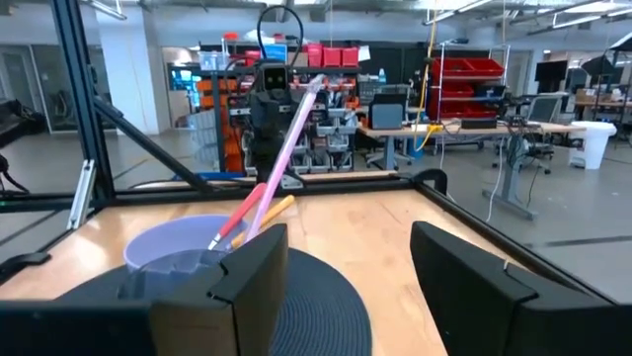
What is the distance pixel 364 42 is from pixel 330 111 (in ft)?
9.628

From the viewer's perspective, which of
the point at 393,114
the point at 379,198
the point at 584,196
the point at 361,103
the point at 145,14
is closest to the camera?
the point at 379,198

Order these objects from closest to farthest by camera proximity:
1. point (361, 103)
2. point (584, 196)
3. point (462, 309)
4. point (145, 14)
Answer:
point (462, 309) → point (361, 103) → point (584, 196) → point (145, 14)

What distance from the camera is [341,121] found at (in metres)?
2.333

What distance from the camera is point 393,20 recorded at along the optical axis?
4706 millimetres

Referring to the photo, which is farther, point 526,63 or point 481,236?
point 526,63

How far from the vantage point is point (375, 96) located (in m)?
2.348

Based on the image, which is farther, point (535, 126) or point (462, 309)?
point (535, 126)

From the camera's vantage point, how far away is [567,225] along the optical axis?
2.508 metres

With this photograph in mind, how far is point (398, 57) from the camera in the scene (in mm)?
4569

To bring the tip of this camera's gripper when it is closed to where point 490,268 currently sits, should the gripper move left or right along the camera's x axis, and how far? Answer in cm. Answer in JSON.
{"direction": "right", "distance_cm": 2.8}

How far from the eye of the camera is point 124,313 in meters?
0.035

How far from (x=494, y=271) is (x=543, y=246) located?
2662 millimetres

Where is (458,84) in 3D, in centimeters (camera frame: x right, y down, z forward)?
(194.5, -131.4, 438.6)

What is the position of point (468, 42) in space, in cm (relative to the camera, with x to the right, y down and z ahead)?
(230.2, -210.0, 484.1)

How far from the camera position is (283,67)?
0.581 metres

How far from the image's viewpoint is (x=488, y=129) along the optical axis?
2504mm

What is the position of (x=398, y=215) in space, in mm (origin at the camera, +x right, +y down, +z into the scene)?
(164, 70, 647)

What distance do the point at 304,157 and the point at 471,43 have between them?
13.017 feet

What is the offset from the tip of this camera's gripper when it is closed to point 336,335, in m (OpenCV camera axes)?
(0.009, 0.142, 0.221)

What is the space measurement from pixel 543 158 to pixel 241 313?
5.255 metres

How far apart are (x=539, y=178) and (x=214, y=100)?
368.8 cm

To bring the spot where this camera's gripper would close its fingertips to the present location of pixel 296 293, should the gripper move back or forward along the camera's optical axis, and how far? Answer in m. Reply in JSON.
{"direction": "forward", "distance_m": 0.289}

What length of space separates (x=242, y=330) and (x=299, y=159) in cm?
236.2

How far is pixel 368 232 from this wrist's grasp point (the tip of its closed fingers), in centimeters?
47.3

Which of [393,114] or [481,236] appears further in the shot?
[393,114]

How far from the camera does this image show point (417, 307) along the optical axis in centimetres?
37.7
